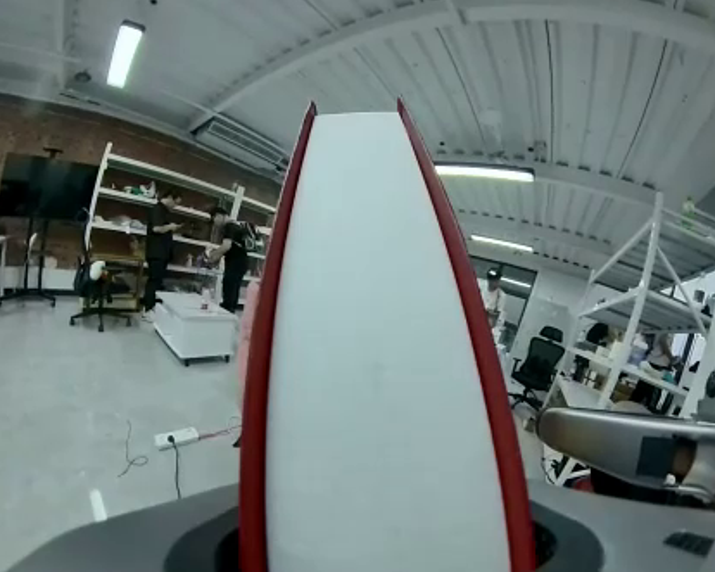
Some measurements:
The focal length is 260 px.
Query: How far away does the spot seen at x=380, y=372 sit from the point where this was shot?
Result: ~0.06 meters.
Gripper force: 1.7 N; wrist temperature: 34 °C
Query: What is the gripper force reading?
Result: The gripper force is 1.7 N.
Query: Which object lies further away from the lens, the point at x=403, y=382 or the point at x=313, y=173?
Result: The point at x=313, y=173.
Query: Check which of the point at x=159, y=453 and the point at x=301, y=199 is farther from the camera.
Result: The point at x=159, y=453.
Query: what depth is the point at x=287, y=363 at
Result: ~0.07 meters.
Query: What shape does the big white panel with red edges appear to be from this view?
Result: A tall trapezoid, narrower at the top
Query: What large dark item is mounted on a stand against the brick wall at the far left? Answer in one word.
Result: Screen
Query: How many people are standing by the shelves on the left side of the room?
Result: Two
